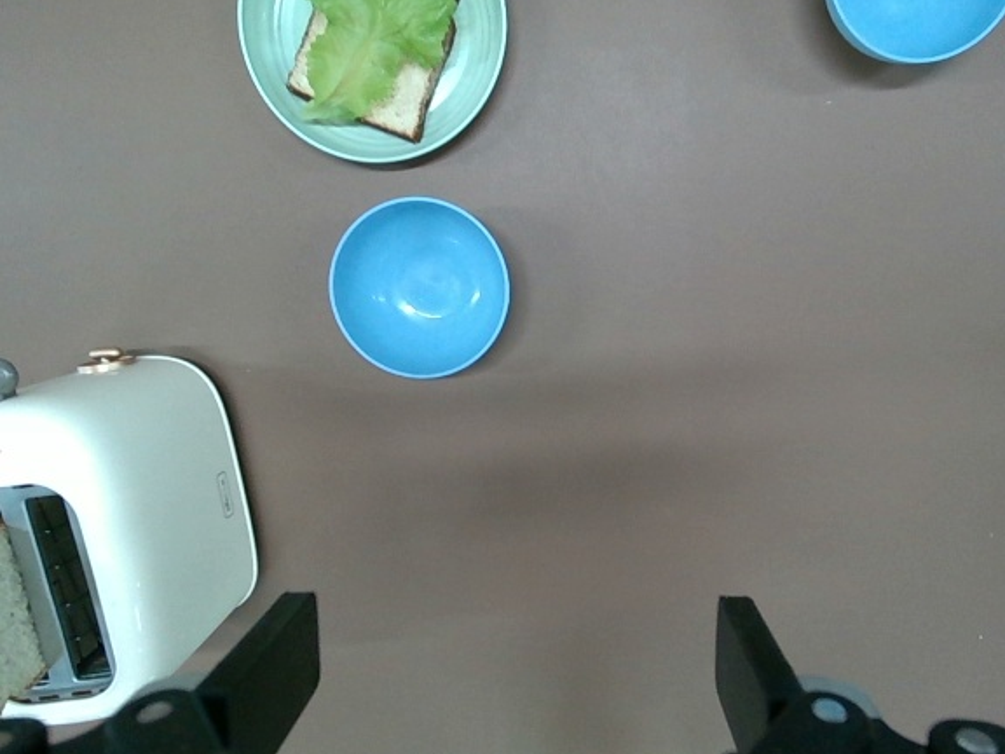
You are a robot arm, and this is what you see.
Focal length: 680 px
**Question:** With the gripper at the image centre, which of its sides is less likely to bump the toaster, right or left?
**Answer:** Right

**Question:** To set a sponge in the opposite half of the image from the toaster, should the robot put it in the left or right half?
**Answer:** Right

